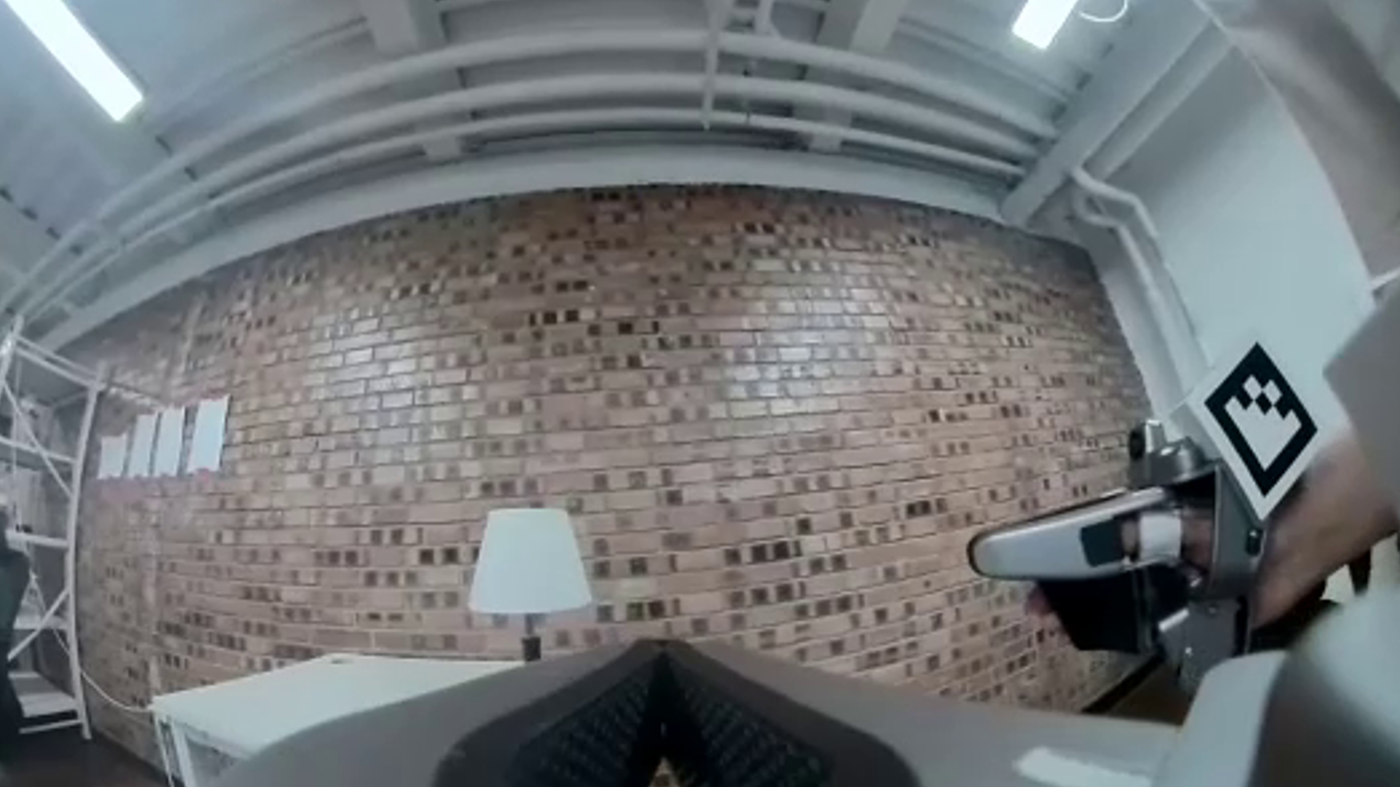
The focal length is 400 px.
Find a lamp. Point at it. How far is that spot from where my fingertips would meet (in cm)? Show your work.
Where the fingertips would meet: pixel (683, 627), depth ≈ 11.0 cm
Lamp: pixel (531, 571), depth ≈ 61.8 cm
Ahead = object depth − fingertip depth = 61.8 − 11.0 = 50.8 cm
Right of the fingertips ≈ -20.9 cm
Down from the fingertips ≈ 15.5 cm
Straight-line distance = √(ahead² + right² + down²) = √(50.8² + (-20.9)² + 15.5²) = 57.1 cm
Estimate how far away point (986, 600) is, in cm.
109.5
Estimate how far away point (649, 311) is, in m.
1.287
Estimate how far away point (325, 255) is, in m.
1.306
